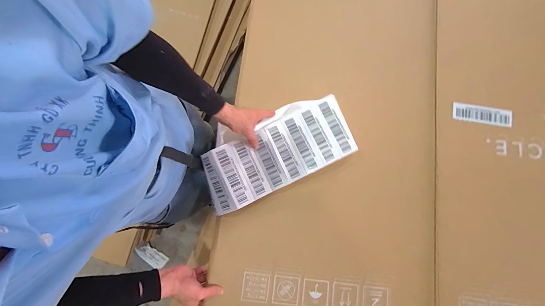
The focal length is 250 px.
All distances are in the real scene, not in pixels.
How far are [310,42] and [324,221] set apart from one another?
797 mm

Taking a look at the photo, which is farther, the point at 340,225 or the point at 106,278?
the point at 340,225

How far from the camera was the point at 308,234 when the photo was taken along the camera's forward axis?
0.611 meters

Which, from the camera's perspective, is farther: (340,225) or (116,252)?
(116,252)

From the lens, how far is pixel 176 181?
22.70 inches

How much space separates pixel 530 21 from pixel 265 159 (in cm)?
86.2

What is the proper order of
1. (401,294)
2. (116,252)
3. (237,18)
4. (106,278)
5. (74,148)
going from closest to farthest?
1. (74,148)
2. (106,278)
3. (401,294)
4. (116,252)
5. (237,18)

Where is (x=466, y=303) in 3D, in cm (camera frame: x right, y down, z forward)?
(45.1, 34.9, 57.9)

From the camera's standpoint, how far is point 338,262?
595 mm

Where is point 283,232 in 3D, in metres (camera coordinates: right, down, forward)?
(0.028, 0.198, 0.617)

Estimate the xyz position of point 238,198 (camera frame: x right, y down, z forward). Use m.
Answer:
(-0.081, 0.109, 0.593)

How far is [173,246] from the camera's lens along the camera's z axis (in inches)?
52.40

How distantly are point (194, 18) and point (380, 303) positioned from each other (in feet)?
4.653

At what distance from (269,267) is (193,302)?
18.0 centimetres

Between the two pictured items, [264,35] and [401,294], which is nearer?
[401,294]

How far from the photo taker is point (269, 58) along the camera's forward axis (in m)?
1.182

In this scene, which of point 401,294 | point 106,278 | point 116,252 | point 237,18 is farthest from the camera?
point 237,18

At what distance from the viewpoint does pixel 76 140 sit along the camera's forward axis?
208mm

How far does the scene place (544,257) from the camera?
1.968ft

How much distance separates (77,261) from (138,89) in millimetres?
274

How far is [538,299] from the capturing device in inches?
22.54

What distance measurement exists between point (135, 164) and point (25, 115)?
16.0 centimetres

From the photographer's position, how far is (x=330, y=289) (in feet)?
1.941
